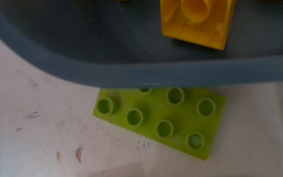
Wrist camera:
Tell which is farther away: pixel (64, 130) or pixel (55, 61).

pixel (64, 130)

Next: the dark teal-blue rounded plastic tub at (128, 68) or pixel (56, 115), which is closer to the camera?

the dark teal-blue rounded plastic tub at (128, 68)

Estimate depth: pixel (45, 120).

6.1in

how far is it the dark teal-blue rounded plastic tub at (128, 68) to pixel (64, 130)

3.9in

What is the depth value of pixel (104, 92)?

5.1in

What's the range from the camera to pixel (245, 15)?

4.3in

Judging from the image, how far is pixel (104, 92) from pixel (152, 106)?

1.0in

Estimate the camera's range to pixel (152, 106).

4.7in

